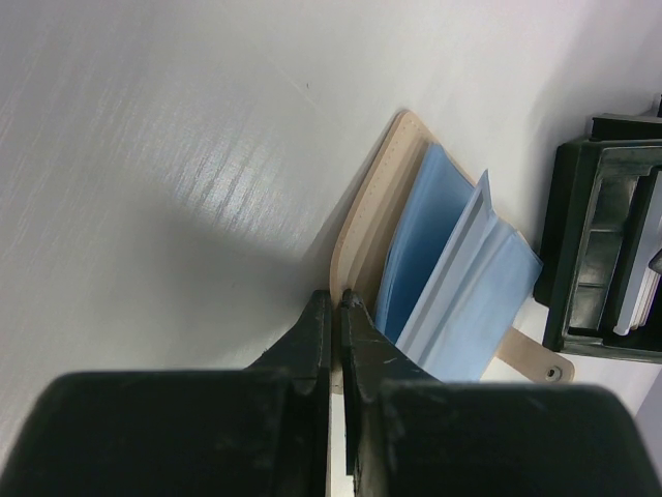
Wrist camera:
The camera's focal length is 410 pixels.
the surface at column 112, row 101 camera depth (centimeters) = 9.2
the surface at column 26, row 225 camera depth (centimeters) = 9.0
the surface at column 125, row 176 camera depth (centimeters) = 9.9
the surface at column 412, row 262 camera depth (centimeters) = 16.0
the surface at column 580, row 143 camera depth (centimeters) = 19.8
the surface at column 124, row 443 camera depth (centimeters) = 3.1
